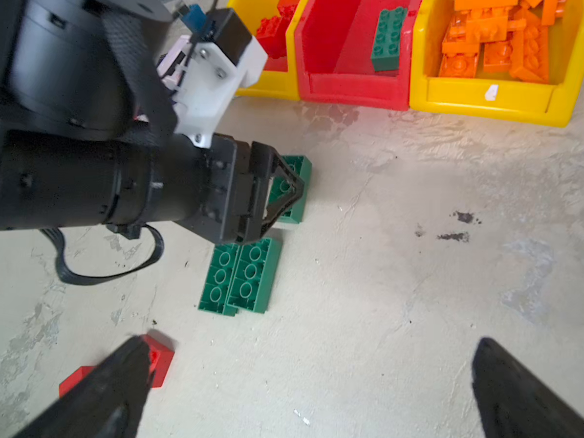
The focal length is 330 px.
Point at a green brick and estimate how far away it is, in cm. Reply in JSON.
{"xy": [249, 291], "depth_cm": 31.3}
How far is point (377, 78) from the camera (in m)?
0.31
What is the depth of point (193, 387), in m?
0.31
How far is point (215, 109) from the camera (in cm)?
22.3
